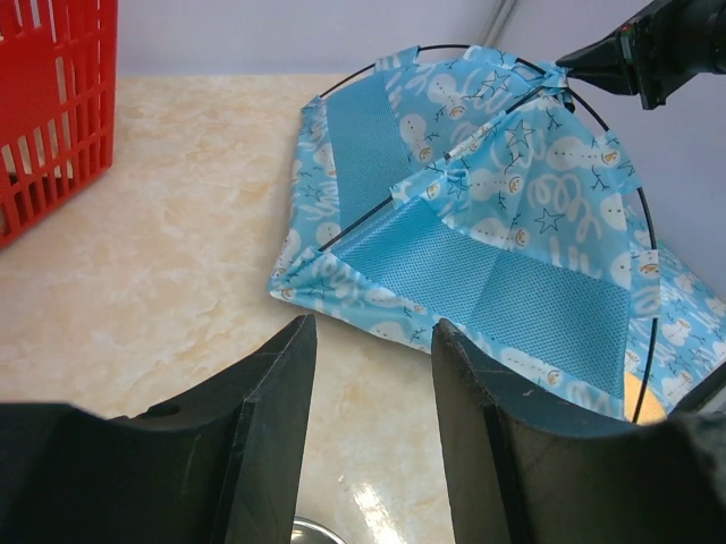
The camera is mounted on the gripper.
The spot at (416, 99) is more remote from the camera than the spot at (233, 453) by 44 centimeters.
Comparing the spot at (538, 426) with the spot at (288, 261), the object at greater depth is the spot at (288, 261).
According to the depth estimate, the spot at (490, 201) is 45 centimeters from the camera.
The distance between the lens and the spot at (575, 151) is 41 centimeters.
